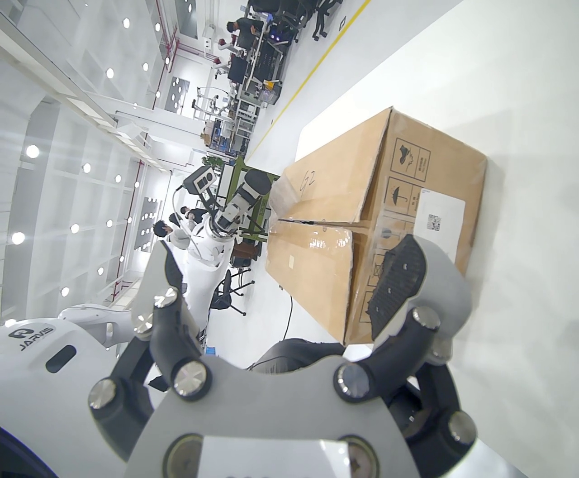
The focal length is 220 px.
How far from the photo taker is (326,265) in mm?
252

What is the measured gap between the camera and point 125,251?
5.96 m

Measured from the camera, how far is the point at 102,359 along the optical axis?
0.40 metres

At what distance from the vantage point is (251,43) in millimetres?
3836

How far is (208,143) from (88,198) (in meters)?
3.10

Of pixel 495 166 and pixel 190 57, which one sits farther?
pixel 190 57

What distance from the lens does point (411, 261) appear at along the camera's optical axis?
0.08 metres

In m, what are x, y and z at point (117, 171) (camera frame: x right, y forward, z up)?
(-4.487, 5.581, 1.667)

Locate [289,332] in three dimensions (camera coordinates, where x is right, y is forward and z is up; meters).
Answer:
(0.042, 1.970, -0.915)

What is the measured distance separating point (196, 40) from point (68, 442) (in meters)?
7.95

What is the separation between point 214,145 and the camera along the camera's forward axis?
571.9 centimetres

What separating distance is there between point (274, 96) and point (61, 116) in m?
4.11

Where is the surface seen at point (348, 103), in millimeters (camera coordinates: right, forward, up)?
(179, 596, 368)

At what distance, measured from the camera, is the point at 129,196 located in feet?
19.97

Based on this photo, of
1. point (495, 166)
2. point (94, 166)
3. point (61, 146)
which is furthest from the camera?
point (94, 166)

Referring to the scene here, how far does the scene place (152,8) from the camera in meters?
4.68

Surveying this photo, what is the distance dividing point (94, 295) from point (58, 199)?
261.4 cm

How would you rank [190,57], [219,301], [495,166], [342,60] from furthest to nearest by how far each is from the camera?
[190,57]
[219,301]
[342,60]
[495,166]

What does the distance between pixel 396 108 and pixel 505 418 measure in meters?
0.49

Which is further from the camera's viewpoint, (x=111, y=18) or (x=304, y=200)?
(x=111, y=18)

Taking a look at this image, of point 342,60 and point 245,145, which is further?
point 245,145

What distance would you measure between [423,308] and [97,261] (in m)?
7.07

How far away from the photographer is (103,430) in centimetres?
5.4
